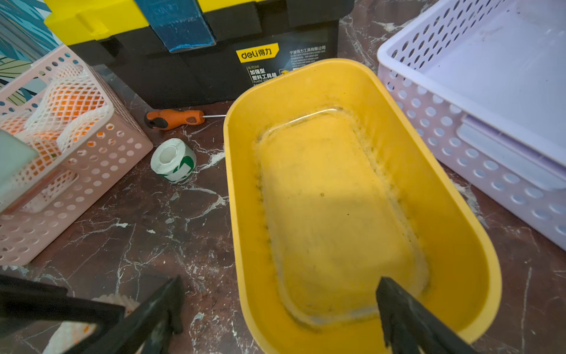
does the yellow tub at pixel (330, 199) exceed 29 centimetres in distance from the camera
No
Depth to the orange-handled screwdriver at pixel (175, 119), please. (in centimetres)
31.6
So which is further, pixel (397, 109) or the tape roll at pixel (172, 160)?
tape roll at pixel (172, 160)
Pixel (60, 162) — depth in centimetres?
23.6
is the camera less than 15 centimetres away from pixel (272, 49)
No
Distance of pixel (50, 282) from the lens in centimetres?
26.6
